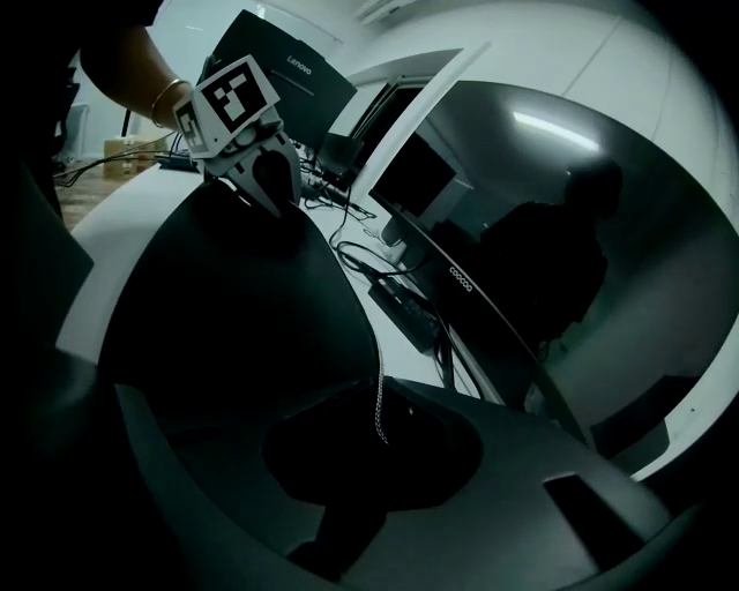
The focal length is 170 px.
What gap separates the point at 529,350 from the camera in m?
0.155

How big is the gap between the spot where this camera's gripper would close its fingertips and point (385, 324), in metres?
0.140

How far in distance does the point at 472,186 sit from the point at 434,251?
11.5 centimetres

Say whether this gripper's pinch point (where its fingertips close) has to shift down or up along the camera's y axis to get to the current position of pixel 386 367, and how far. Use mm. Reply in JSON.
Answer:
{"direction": "down", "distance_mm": 32}

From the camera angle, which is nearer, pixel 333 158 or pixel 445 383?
pixel 445 383

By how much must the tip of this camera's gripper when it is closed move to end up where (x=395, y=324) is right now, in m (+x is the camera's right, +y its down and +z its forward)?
(0.034, -0.006, 0.151)

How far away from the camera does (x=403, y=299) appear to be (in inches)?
10.37

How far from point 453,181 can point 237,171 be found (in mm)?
294

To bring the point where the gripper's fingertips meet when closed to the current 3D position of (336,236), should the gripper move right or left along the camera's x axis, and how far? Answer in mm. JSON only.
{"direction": "left", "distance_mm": 82}

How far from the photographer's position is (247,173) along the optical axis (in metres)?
0.144

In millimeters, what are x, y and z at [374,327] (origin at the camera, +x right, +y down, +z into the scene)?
(-3, 45, 230)

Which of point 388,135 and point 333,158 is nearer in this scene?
point 388,135

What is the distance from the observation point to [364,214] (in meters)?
0.622

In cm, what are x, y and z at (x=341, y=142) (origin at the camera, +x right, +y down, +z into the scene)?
(-18.5, -78.0, 72.5)

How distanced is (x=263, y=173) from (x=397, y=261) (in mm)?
337

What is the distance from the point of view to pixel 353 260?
12.55 inches

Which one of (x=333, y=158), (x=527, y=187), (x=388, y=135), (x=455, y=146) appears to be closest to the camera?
(x=527, y=187)

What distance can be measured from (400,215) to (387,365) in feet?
0.864

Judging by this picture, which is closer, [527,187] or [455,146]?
[527,187]

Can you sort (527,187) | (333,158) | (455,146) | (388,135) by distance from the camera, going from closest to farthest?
1. (527,187)
2. (455,146)
3. (388,135)
4. (333,158)

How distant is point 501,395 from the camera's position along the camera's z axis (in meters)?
0.243

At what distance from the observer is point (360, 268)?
311mm

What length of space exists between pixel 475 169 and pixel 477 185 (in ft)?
0.103

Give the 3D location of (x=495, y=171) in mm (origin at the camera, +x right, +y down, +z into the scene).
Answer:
(169, -174, 189)

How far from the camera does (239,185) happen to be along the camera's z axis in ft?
0.472

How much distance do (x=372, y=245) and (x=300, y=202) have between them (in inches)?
8.64

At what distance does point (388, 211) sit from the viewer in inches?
13.48
